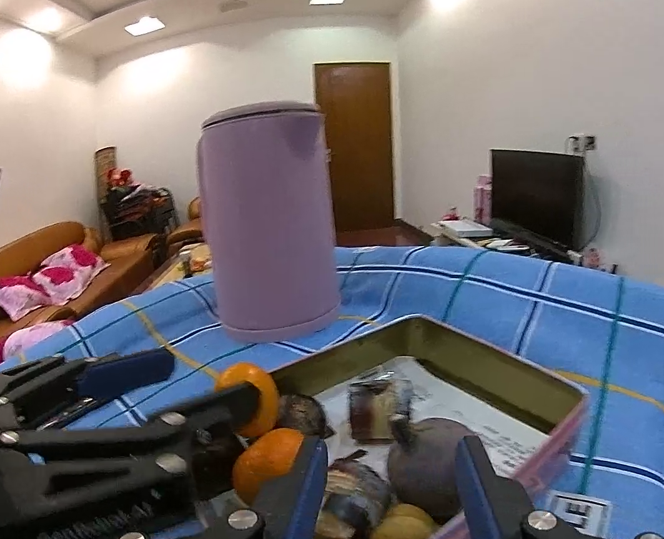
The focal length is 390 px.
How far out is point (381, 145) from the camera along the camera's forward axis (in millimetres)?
4267

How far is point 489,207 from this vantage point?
7.395ft

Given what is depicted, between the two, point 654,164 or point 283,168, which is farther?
point 654,164

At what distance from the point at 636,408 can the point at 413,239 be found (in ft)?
12.14

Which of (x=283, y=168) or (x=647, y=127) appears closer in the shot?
(x=283, y=168)

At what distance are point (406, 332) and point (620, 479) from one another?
186 mm

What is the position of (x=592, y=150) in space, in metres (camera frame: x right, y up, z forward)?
(1.143, 0.617, 1.413)

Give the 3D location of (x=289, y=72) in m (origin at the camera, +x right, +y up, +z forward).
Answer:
(-0.545, 2.259, 3.962)

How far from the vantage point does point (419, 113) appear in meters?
3.56

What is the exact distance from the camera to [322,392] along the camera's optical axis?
25.6 centimetres

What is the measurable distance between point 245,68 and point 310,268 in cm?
432.7

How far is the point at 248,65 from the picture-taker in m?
3.88

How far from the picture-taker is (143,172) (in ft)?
13.03

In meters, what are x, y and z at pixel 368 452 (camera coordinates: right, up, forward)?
(0.020, -0.108, 0.209)

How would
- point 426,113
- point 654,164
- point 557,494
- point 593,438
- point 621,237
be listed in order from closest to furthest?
1. point 557,494
2. point 593,438
3. point 654,164
4. point 621,237
5. point 426,113

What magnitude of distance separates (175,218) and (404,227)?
8.373 feet

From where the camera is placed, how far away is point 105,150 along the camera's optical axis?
3709 millimetres

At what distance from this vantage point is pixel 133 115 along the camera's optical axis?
380.1 cm

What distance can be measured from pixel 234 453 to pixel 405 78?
4390 mm

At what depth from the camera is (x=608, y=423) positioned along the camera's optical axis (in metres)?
0.19

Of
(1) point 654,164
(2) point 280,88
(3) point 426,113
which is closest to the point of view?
(1) point 654,164

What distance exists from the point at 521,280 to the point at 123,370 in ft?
1.10

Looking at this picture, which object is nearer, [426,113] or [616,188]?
[616,188]
